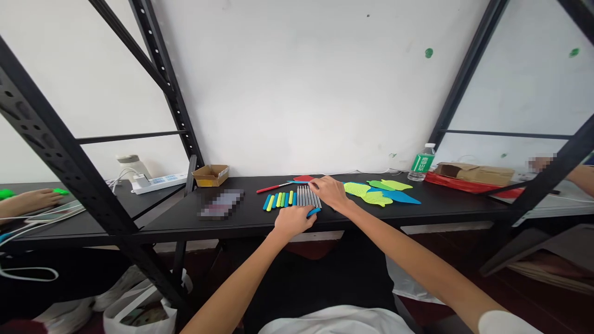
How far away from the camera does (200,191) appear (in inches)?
23.88

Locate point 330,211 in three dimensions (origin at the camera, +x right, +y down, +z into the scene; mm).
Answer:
(98, 187, 475)

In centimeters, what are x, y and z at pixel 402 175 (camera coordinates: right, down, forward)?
(54.3, 5.8, 78.4)

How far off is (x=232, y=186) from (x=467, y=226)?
183.5cm

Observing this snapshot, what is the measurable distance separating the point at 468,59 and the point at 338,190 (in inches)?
32.32

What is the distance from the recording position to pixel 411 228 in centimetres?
129.7

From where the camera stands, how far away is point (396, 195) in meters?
0.541

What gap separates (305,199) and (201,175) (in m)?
0.424

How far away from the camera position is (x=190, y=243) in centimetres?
100.6

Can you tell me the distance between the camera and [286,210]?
1.298 ft

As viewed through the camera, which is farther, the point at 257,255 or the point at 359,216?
the point at 359,216

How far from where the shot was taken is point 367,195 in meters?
0.546

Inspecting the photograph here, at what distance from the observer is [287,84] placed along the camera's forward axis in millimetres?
625

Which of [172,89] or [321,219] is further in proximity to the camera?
[172,89]

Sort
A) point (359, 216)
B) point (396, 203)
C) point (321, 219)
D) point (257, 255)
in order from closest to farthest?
point (257, 255), point (359, 216), point (321, 219), point (396, 203)

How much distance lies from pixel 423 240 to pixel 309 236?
3.130 feet

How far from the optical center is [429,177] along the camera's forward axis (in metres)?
0.674

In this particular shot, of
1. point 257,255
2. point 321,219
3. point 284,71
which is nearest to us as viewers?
point 257,255

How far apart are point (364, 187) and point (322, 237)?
78.2cm

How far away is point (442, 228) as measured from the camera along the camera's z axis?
1266 millimetres

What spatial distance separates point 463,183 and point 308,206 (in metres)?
0.668

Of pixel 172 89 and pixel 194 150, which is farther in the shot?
pixel 194 150

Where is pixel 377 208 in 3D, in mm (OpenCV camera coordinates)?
(258, 179, 494)
